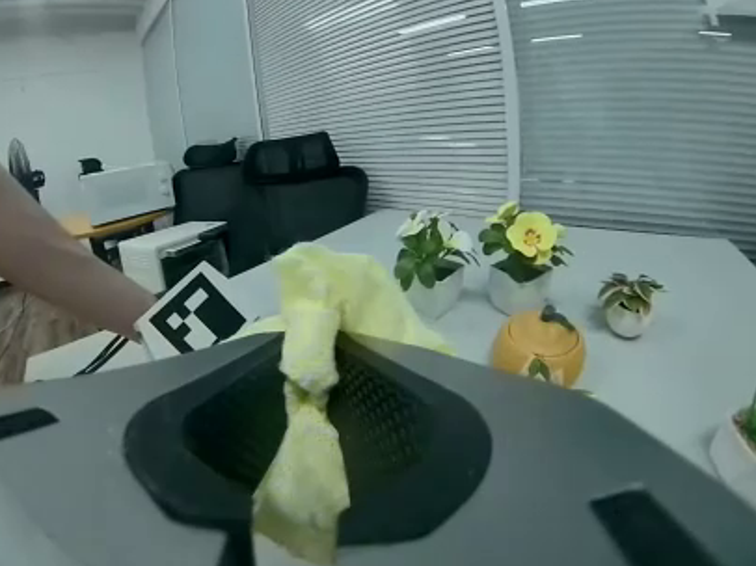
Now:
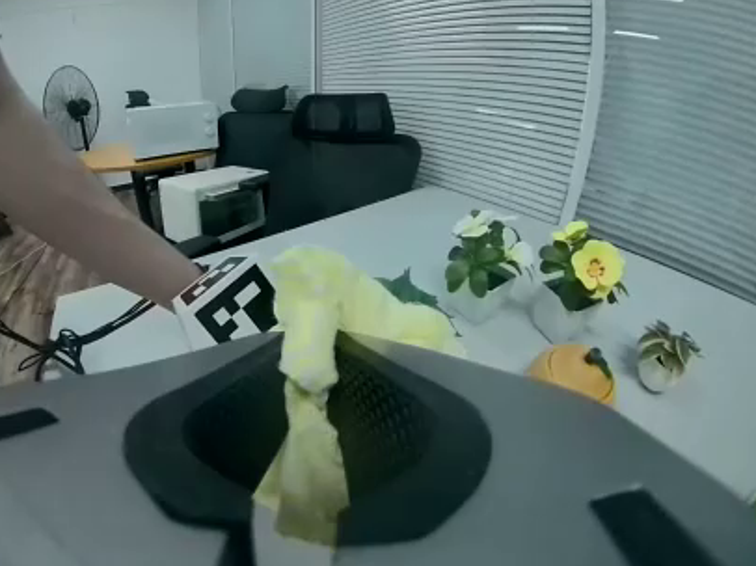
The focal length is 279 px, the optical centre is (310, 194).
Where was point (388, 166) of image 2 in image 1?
[338, 197]
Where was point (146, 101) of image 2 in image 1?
[99, 167]
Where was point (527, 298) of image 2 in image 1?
[482, 285]
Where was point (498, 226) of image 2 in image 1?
[433, 221]
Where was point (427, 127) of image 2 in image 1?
[370, 156]
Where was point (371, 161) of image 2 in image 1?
[321, 195]
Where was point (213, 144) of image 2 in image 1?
[169, 202]
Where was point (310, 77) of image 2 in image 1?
[256, 128]
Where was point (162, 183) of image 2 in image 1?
[122, 246]
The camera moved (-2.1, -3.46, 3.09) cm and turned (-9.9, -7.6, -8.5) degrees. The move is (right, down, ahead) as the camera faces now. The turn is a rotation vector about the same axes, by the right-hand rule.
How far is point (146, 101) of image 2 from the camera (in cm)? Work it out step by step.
Same point in image 1: (99, 167)
Lens distortion: too large to triangulate
Depth by eye: about 273.9 cm
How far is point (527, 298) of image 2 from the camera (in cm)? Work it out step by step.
Same point in image 1: (482, 285)
Lens distortion: too large to triangulate
Depth by eye: about 36.4 cm
